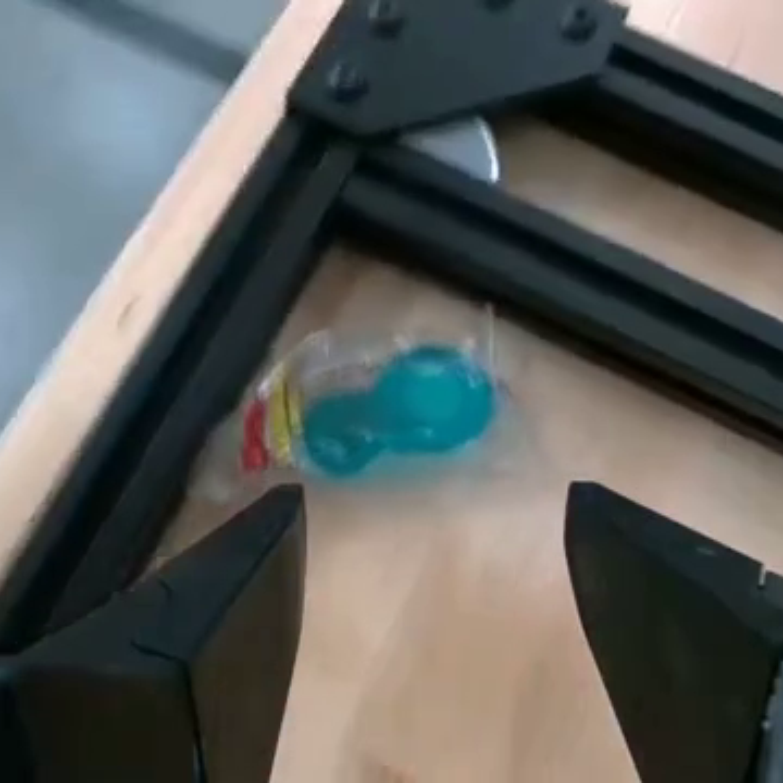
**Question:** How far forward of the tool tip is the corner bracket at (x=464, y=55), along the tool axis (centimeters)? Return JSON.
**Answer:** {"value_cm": 7.8}

